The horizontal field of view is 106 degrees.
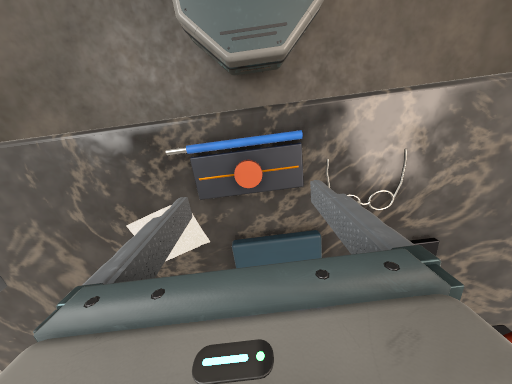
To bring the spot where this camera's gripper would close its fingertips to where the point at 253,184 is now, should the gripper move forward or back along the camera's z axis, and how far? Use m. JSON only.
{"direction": "forward", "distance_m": 0.173}

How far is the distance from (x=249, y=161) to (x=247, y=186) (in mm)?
49

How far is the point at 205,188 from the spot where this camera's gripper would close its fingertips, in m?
0.214

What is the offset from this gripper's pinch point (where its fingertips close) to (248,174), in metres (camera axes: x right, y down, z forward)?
(-0.008, -0.041, 0.166)

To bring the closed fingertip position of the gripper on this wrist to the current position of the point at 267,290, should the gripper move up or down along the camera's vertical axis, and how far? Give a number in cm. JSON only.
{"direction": "down", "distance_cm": 2.5}

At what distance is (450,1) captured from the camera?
91.1 cm

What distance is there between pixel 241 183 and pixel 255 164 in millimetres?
46

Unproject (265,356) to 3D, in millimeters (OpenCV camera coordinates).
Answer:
(2, 38, 45)

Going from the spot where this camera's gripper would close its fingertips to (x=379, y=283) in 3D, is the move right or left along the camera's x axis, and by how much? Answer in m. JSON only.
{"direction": "right", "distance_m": 0.045}

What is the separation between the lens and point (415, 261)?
0.224 ft

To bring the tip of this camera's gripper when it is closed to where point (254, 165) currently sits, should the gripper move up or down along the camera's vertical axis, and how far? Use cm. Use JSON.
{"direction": "up", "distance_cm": 5.8}

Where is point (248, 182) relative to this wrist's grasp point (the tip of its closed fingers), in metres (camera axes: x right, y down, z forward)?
(-0.008, -0.026, 0.171)

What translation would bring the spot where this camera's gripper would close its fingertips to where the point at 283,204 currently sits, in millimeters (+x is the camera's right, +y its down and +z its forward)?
(66, 20, 219)

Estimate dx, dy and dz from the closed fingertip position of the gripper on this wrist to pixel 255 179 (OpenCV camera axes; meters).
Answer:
(0.005, -0.032, 0.170)

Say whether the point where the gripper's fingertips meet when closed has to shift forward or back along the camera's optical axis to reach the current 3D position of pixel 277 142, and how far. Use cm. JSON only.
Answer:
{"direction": "forward", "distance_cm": 17.5}

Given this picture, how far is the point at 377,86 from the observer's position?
1.022 metres

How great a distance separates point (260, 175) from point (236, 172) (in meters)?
0.046

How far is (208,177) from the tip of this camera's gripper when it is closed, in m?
0.206

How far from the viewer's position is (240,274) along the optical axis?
0.240 ft

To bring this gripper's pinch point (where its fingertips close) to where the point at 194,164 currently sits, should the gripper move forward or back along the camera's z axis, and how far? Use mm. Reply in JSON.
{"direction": "forward", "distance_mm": 174}
